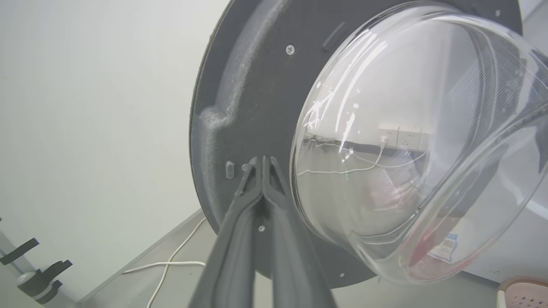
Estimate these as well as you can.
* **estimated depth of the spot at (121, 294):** 0.654 m
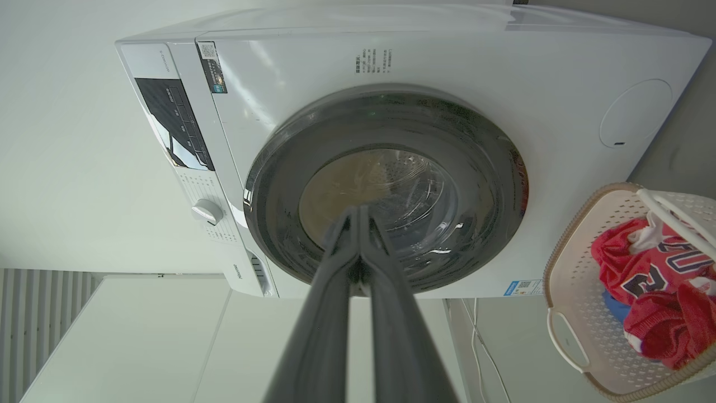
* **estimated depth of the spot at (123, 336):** 1.372 m
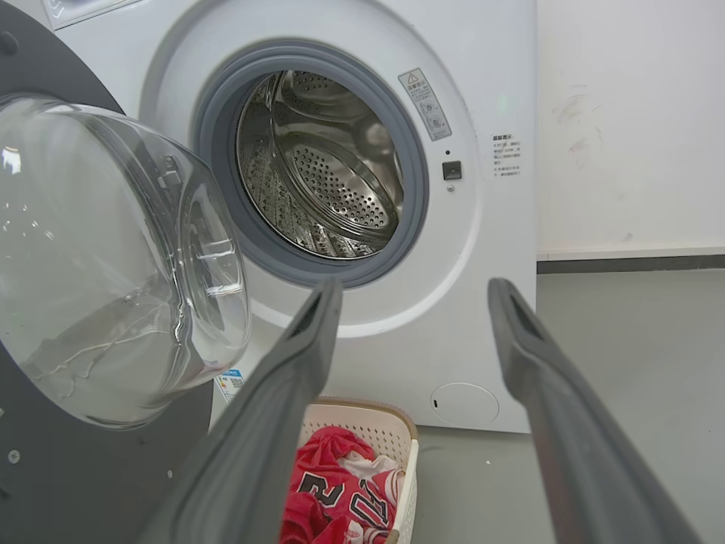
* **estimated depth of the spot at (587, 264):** 1.016 m
